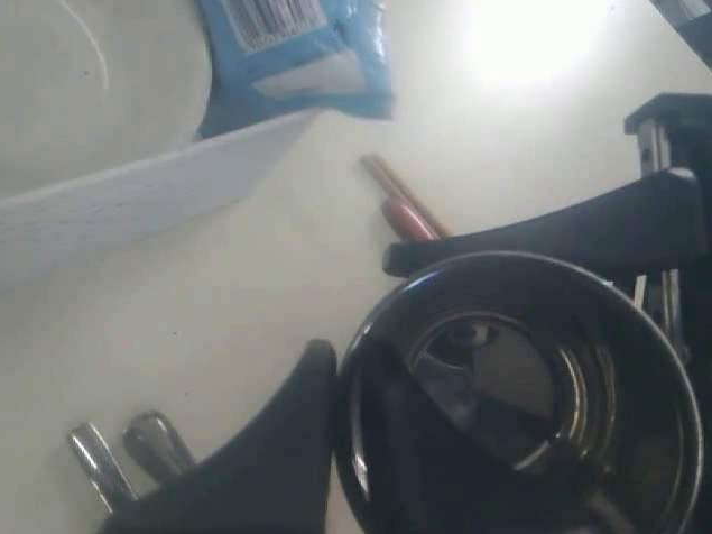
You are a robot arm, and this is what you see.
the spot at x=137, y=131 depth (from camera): 21.5 cm.
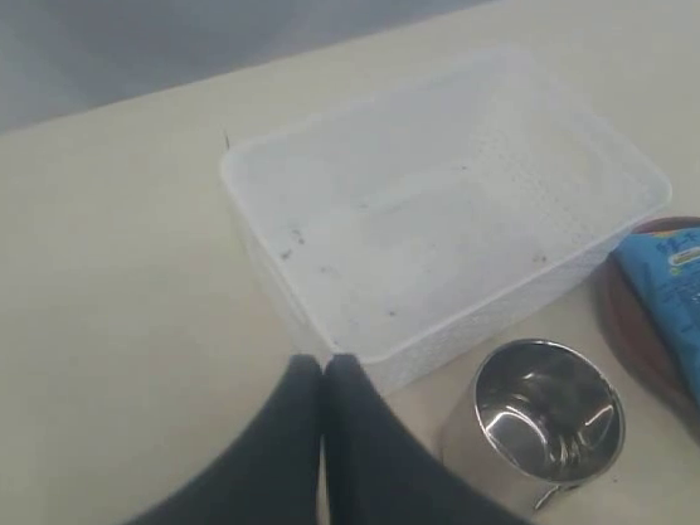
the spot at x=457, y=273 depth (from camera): 41.4 cm.
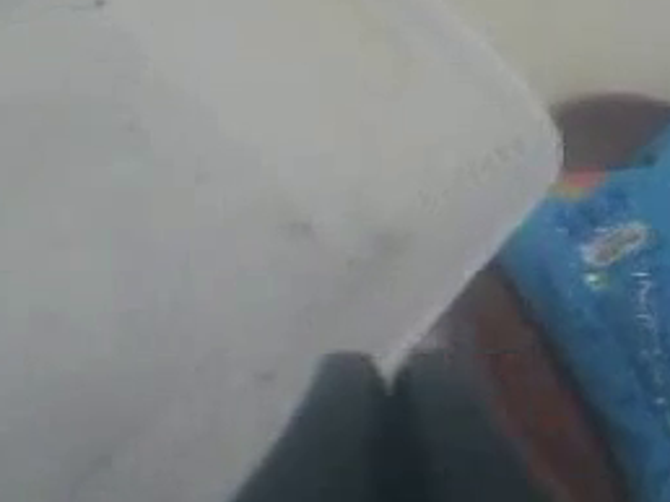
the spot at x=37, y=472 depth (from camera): 34.7 cm.
